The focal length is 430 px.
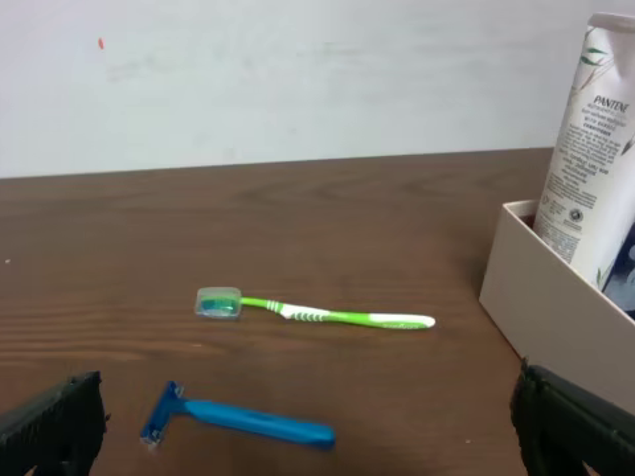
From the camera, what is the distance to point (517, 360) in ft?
1.02

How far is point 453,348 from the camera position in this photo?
319 millimetres

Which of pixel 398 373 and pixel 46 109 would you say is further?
pixel 46 109

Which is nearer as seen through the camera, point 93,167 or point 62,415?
point 62,415

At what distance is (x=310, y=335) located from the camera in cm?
32.9

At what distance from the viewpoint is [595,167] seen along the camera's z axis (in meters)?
0.24

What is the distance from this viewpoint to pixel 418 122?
1.942 ft

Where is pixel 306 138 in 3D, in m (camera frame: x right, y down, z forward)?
(-0.016, -0.136, 0.587)

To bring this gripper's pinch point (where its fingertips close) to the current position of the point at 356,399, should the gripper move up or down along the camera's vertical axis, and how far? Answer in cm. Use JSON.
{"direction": "down", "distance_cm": 7.2}

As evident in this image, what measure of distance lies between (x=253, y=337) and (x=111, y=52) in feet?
1.30

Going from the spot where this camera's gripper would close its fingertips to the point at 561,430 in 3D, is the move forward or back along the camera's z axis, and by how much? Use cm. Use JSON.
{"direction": "back", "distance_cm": 2.4}

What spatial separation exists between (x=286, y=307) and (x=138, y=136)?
35.4 centimetres

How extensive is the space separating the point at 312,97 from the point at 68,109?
0.31m

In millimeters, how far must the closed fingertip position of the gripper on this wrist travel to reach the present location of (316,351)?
227

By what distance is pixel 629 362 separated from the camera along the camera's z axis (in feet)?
0.70

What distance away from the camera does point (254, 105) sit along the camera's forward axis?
554mm

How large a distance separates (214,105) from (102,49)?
143 mm

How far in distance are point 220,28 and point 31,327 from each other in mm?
377

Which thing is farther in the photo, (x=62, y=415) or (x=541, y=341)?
(x=541, y=341)

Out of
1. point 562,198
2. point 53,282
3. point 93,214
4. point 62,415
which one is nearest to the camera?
point 62,415

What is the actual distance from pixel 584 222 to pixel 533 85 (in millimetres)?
401

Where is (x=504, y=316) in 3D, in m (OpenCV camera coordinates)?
(0.138, 0.058, 0.323)

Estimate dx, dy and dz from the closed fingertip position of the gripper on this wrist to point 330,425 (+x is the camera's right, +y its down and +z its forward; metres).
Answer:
(0.013, 0.082, 0.171)

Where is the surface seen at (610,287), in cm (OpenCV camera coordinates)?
(20.6, 3.5, 30.9)

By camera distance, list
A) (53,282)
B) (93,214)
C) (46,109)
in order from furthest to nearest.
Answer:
(46,109), (93,214), (53,282)

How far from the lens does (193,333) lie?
0.33m

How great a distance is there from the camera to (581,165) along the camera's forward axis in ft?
0.82
